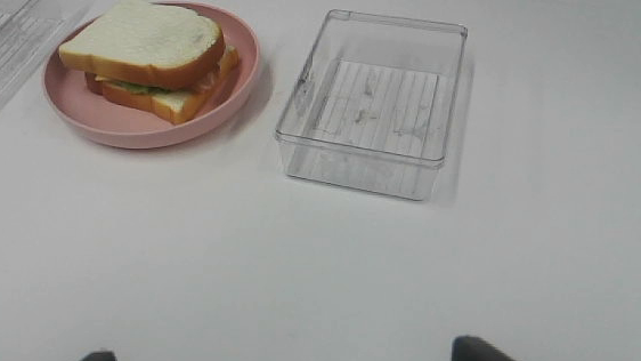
how wide would u say the sandwich at (157, 58) is
Answer in mm.

131 mm.

Say the depth of the sandwich at (157, 58). Answer in mm.

501 mm.

